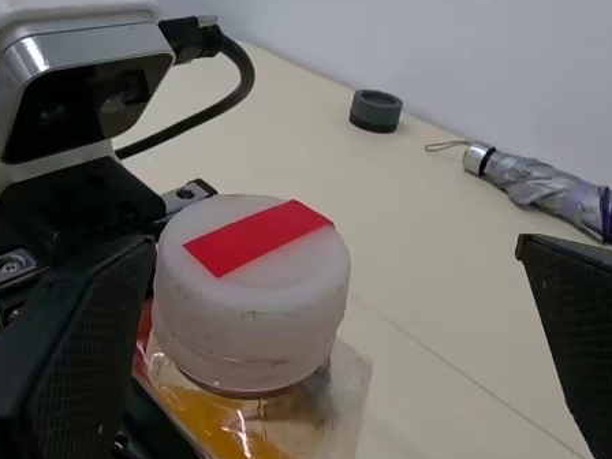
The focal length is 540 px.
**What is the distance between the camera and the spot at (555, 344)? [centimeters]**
About 9.4 centimeters.

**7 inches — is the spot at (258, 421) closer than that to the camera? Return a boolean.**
True

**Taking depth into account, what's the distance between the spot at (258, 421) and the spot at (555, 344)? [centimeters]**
About 5.9 centimeters.

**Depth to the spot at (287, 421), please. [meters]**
About 0.115 meters.

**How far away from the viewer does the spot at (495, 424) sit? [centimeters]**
About 32.4 centimeters.

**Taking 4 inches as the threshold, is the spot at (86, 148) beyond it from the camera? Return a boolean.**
True

